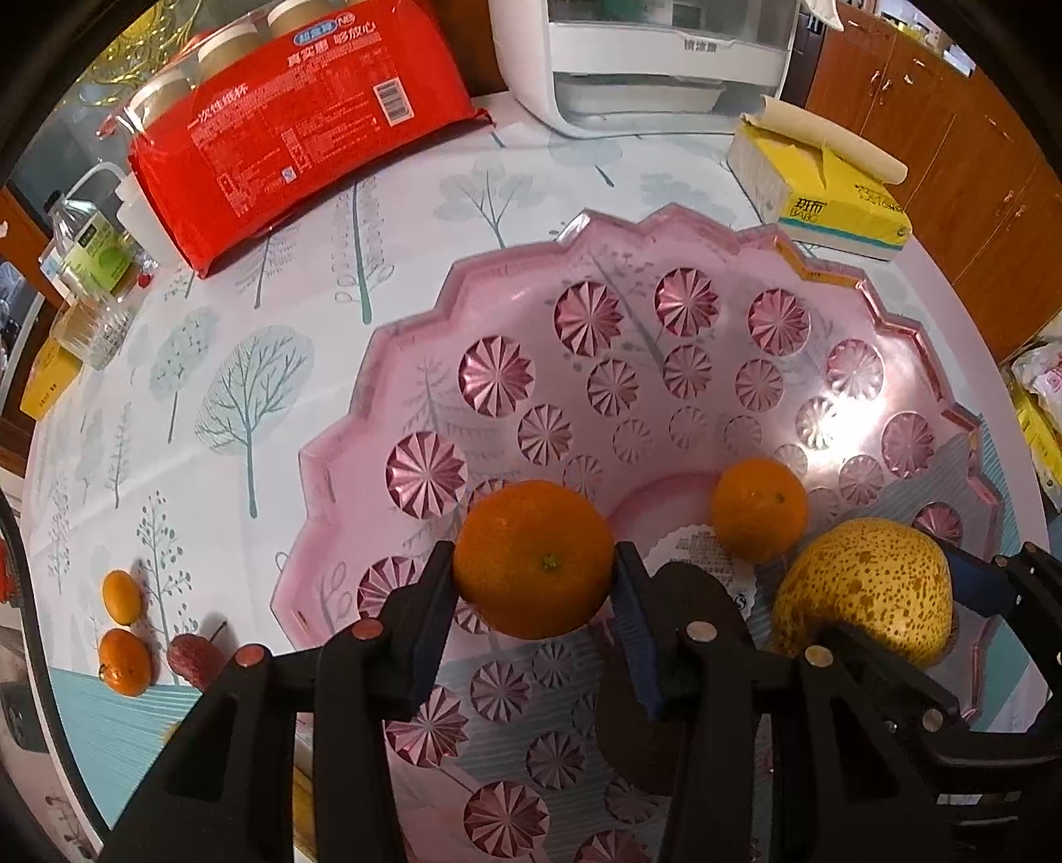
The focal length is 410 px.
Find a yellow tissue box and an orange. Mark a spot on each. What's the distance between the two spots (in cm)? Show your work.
Yellow tissue box: pixel (820, 199), depth ≈ 17.8 cm
Orange: pixel (532, 555), depth ≈ 9.7 cm
Difference in the image plane ≈ 26.9 cm
Depth difference = 17.8 - 9.7 = 8.1 cm
Total distance = sqrt(difference in the image plane^2 + depth difference^2) = sqrt(26.9^2 + 8.1^2) = 28.1 cm
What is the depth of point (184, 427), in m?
0.203
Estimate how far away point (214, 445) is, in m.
0.196
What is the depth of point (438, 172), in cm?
26.5
